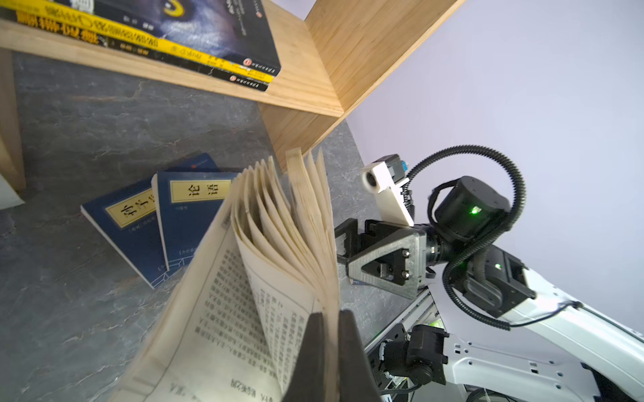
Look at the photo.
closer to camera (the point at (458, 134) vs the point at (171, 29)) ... The point at (171, 29)
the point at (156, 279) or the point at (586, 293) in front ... The point at (156, 279)
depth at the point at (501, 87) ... 60.2 cm
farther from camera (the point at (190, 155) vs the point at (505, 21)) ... The point at (505, 21)
